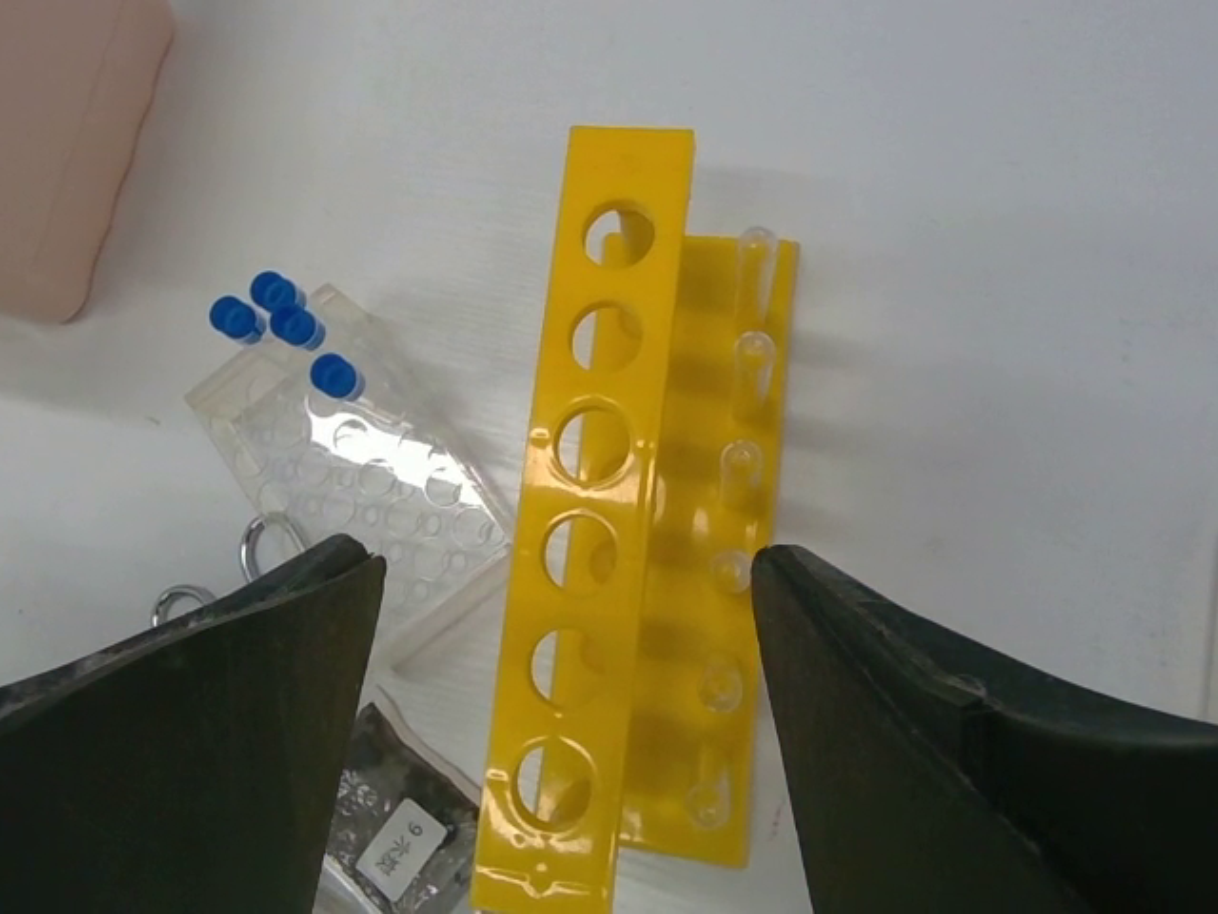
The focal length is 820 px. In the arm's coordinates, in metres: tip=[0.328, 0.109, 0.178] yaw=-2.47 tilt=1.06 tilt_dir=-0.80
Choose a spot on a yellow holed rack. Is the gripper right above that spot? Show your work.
Yellow holed rack: at (619, 753)
Where the gripper would land: (617, 572)
Offset right in the picture ≈ 0.001 m
Offset up in the picture ≈ -0.049 m
Picture right, in the arm's axes = (cos(yaw), sin(yaw)) = (cos(-2.47), sin(-2.47)) = (-0.783, -0.622)
Picture up, in the arm's axes = (-sin(yaw), cos(yaw)) = (0.622, -0.783)
Move = offset right × picture right + offset up × picture up = 0.001 × (-0.783, -0.622) + (-0.049) × (0.622, -0.783) = (-0.031, 0.038) m
Goal = tip + move = (0.328, 0.109) + (-0.031, 0.038) = (0.297, 0.147) m
Length of the move = √((-0.031)² + 0.038²) = 0.049 m
Lined up (within 0.02 m)? 0.049 ≥ 0.02, so no
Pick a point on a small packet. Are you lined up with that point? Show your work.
Small packet: at (400, 848)
Where the gripper would land: (617, 572)
Offset right in the picture ≈ -0.089 m
Offset up in the picture ≈ -0.097 m
Picture right, in the arm's axes = (cos(yaw), sin(yaw)) = (cos(-2.47), sin(-2.47)) = (-0.783, -0.622)
Picture up, in the arm's axes = (-sin(yaw), cos(yaw)) = (0.622, -0.783)
Move = offset right × picture right + offset up × picture up = -0.089 × (-0.783, -0.622) + (-0.097) × (0.622, -0.783) = (0.009, 0.131) m
Goal = tip + move = (0.328, 0.109) + (0.009, 0.131) = (0.337, 0.240) m
Length of the move = √(0.009² + 0.131²) = 0.131 m
Lined up (within 0.02 m)? 0.131 ≥ 0.02, so no
